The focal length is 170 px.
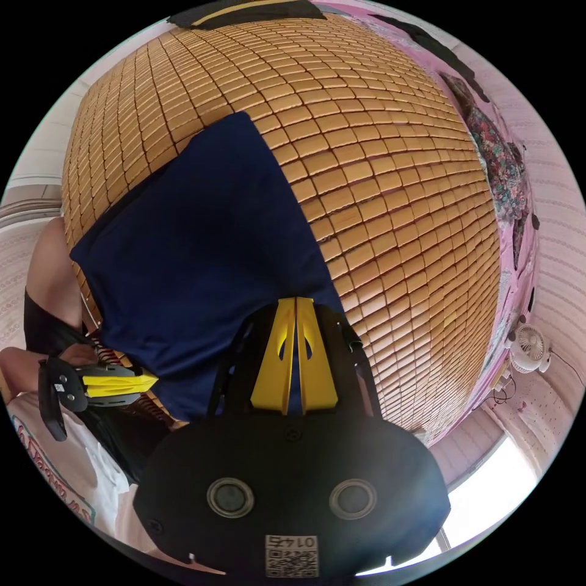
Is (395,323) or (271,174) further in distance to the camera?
(395,323)

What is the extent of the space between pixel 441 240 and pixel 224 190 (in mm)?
316

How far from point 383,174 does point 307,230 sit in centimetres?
13.2

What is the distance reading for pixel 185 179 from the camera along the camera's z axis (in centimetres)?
14.4

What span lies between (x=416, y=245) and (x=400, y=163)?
12.1 cm

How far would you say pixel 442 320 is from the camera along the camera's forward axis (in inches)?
9.81

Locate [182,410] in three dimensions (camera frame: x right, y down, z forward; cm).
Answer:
(-19.7, 20.2, 23.6)

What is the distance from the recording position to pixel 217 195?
15.6cm

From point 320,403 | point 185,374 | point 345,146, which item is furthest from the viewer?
point 185,374

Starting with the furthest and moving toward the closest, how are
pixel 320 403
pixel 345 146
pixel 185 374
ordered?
pixel 185 374
pixel 345 146
pixel 320 403

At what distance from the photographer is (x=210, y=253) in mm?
175

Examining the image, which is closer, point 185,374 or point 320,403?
point 320,403

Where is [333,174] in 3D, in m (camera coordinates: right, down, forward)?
(0.049, -0.143, 0.167)

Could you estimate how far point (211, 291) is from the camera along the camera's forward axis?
18.7 cm

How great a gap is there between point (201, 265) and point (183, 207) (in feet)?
0.233

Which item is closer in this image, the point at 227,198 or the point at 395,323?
the point at 227,198

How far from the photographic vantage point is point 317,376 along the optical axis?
0.068 m

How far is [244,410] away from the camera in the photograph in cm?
5.4

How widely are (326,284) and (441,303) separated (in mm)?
228

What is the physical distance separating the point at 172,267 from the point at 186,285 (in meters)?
0.028

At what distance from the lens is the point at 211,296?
0.189m

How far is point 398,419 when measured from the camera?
33.2 cm

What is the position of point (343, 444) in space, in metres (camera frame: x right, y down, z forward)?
(0.016, 0.044, 0.040)
